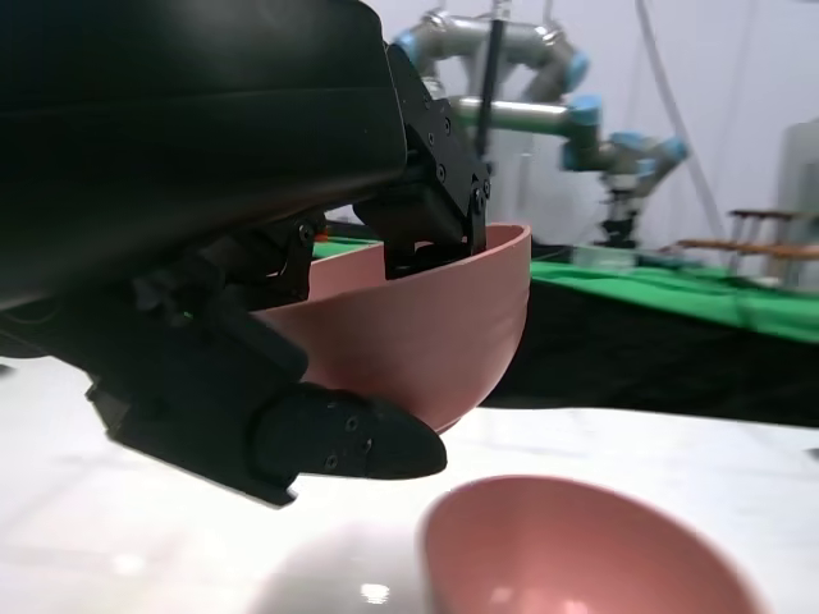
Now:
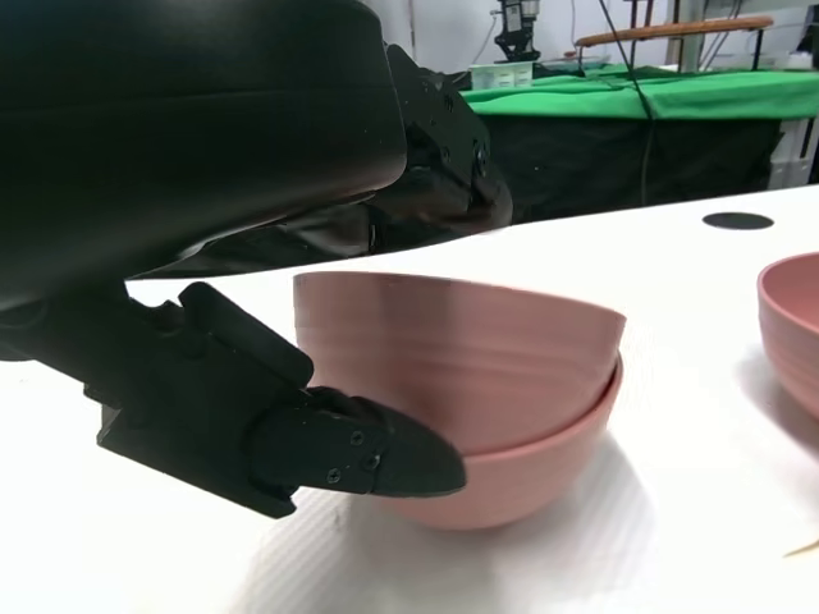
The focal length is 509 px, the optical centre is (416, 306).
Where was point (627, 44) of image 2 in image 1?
[728, 253]
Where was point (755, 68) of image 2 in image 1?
out of view
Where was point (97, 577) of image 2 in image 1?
out of view
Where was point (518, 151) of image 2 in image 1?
[608, 332]
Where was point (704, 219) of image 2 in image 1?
[805, 451]
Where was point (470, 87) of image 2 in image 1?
[569, 261]
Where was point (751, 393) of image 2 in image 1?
out of view
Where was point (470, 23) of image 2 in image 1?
[575, 204]
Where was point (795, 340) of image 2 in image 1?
out of view
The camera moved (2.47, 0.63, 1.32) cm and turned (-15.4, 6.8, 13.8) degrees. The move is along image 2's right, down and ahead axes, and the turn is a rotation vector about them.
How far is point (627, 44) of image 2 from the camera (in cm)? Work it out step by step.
In image 1: (728, 253)
Lens distortion: small
With the camera's turn undone = (728, 253) rotated by (15.4, -6.8, -13.8) degrees = (634, 47)
Disparity in x = 634 − 627 = 7 px, too small to triangulate
Depth ≈ 137.1 cm
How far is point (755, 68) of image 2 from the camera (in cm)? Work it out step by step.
In image 1: out of view, so can't triangulate
Depth ≈ 113.8 cm
